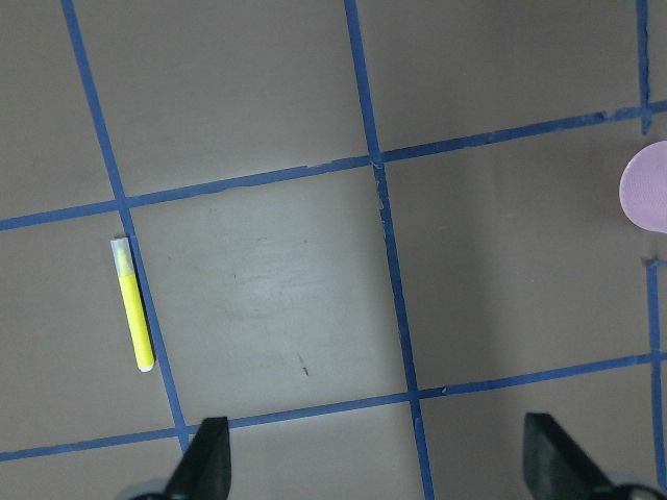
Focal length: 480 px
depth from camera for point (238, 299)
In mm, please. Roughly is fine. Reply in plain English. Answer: Looks like 468 millimetres.
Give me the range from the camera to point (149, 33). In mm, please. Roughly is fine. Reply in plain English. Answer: It's about 419 millimetres away.
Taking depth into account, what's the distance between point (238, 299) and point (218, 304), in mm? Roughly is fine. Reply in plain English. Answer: My estimate is 20 millimetres.
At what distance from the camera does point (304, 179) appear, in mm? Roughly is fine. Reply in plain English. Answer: Somewhere near 443 millimetres.
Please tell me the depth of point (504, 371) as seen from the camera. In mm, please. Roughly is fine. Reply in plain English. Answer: 480 millimetres, roughly.
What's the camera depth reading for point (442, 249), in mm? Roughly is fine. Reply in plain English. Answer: 455 millimetres.
